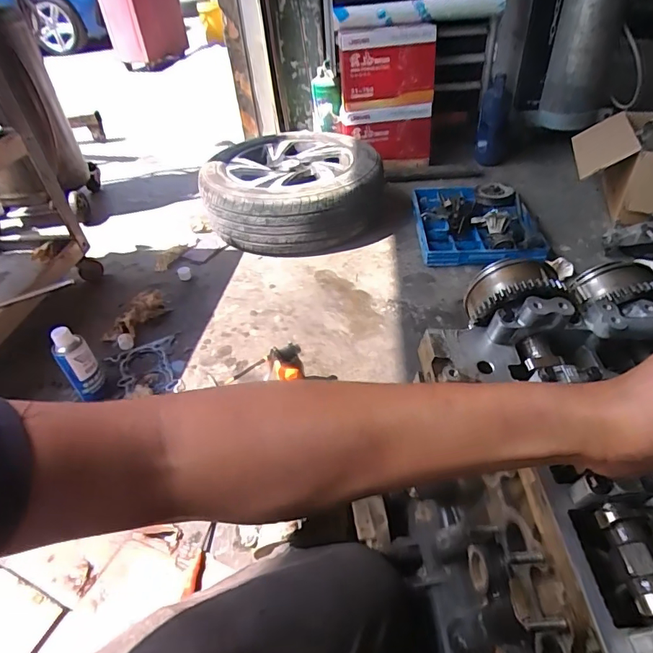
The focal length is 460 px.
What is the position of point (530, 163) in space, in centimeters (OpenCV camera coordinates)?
(86.0, -68.6, 193.6)

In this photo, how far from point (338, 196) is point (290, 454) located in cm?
128.1

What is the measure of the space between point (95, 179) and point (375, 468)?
230.9 centimetres

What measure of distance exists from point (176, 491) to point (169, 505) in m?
0.01

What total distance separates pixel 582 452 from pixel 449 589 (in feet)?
1.05

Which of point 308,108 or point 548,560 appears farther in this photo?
point 308,108

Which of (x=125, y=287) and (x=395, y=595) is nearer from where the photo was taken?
(x=395, y=595)

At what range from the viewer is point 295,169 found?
1646 millimetres

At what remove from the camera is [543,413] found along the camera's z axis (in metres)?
0.25

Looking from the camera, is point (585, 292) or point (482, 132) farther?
point (482, 132)

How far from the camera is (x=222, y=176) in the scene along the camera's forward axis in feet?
5.10

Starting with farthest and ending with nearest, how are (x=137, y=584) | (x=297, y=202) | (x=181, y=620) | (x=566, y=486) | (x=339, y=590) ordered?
(x=297, y=202)
(x=137, y=584)
(x=339, y=590)
(x=181, y=620)
(x=566, y=486)

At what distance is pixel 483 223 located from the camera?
145.7 cm

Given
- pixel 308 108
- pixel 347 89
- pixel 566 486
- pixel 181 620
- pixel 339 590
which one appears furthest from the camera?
pixel 308 108

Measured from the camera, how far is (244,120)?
96.75 inches

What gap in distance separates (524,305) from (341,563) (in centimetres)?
32.0

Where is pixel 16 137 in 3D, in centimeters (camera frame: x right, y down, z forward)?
(-81.5, -49.7, 120.4)

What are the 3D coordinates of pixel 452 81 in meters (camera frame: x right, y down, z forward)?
(0.567, -1.099, 2.053)

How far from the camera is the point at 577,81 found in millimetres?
2002

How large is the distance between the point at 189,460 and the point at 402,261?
4.297 ft

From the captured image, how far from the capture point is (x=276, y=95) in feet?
7.34

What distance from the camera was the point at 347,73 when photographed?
6.119 feet

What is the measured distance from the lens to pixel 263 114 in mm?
2281
